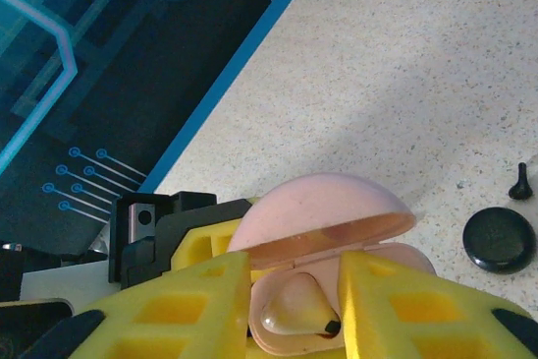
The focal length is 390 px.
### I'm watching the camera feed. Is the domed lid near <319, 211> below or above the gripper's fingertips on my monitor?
Above

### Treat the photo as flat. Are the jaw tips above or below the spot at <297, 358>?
Above

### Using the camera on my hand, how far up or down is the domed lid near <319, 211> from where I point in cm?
Up: 1.7 cm

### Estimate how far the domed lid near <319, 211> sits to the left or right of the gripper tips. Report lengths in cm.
Right: 0.5 cm

